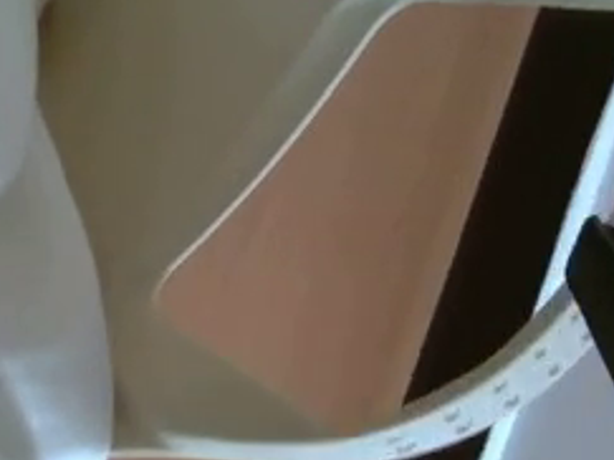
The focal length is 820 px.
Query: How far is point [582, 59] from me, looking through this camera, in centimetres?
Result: Approximately 64.2 centimetres
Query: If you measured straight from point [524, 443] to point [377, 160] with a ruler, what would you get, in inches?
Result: Approximately 9.1 inches
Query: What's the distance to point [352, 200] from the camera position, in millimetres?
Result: Approximately 628 millimetres
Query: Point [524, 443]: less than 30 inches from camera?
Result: Yes
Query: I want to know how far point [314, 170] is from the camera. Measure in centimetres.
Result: Approximately 60.6 centimetres
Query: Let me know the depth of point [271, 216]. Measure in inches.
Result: Approximately 23.4 inches
